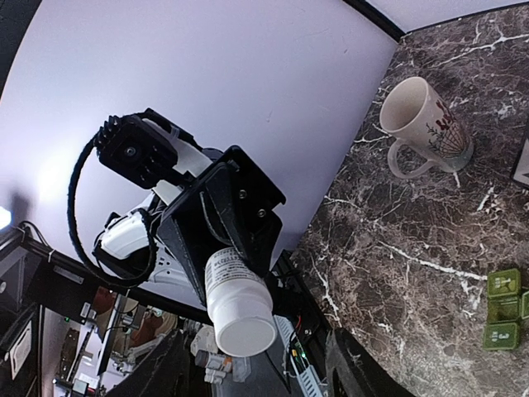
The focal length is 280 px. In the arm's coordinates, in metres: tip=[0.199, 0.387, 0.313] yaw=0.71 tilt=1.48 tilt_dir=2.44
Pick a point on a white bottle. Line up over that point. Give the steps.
White bottle: pixel (237, 295)
Spot straight below the gripper: (506, 365)
Error right in the picture ≈ -0.016 m
Error up in the picture ≈ 0.031 m
Picture right, in the arm's axes = (cos(yaw), sin(yaw)) = (cos(0.71), sin(0.71)) = (0.758, 0.652)
Picture up, in the arm's axes = (-sin(yaw), cos(yaw)) = (-0.652, 0.758)
Move = error right * picture right + error up * picture up = -0.016 * (0.758, 0.652) + 0.031 * (-0.652, 0.758) = (-0.032, 0.013) m
Target = tip + move = (0.199, 0.387) + (-0.032, 0.013) = (0.167, 0.400) m
Distance to move = sqrt((-0.032)^2 + 0.013^2) = 0.035 m
Already lined up (within 0.02 m)? 0.035 >= 0.02, so no
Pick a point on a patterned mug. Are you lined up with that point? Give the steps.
Patterned mug: pixel (436, 132)
Spot straight below the gripper: (506, 365)
Error right in the picture ≈ 0.103 m (measured parallel to the ground, though from here the point appears left of the landing spot)
Error up in the picture ≈ 0.257 m
Picture right, in the arm's axes = (cos(yaw), sin(yaw)) = (cos(0.71), sin(0.71)) = (0.758, 0.652)
Picture up, in the arm's axes = (-sin(yaw), cos(yaw)) = (-0.652, 0.758)
Move = error right * picture right + error up * picture up = 0.103 * (0.758, 0.652) + 0.257 * (-0.652, 0.758) = (-0.089, 0.262) m
Target = tip + move = (0.199, 0.387) + (-0.089, 0.262) = (0.110, 0.649) m
Distance to move = sqrt((-0.089)^2 + 0.262^2) = 0.277 m
Lined up (within 0.02 m)? 0.277 >= 0.02, so no
